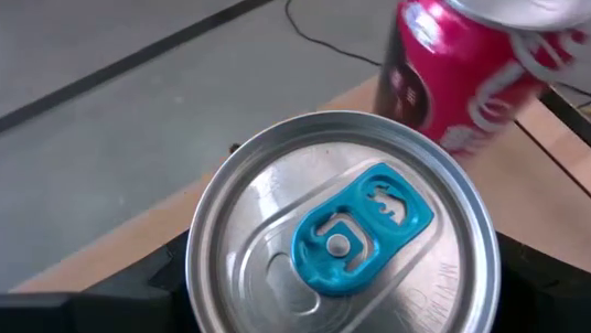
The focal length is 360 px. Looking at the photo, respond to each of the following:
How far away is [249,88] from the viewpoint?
1.408 metres

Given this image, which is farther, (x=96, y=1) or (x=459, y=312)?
(x=96, y=1)

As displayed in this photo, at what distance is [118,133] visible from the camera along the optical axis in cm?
136.9

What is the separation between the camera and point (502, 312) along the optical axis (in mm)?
66

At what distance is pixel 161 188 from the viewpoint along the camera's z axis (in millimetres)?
1275

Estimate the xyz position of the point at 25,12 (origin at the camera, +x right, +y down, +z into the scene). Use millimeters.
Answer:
(-1212, -693, 1626)

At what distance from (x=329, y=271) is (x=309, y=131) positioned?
33mm

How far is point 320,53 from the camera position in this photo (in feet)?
4.757

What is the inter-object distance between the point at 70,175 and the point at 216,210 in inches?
57.94

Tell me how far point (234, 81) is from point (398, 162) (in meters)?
1.415

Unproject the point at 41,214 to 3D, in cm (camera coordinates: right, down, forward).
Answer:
(-88.4, 16.7, 126.7)

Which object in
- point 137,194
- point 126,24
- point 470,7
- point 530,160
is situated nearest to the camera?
point 470,7

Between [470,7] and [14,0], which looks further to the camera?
[14,0]

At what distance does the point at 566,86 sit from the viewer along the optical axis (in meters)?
1.372

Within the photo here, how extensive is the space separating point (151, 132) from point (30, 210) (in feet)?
1.593

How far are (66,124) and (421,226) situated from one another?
1618mm

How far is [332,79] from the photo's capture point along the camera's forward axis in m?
1.401

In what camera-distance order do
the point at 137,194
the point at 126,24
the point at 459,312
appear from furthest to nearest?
the point at 126,24 > the point at 137,194 > the point at 459,312

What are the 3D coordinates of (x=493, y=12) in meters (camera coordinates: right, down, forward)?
(0.059, -0.046, 0.103)

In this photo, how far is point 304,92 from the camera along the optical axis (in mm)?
1389

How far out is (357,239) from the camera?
0.074m

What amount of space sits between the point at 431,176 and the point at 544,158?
340 mm
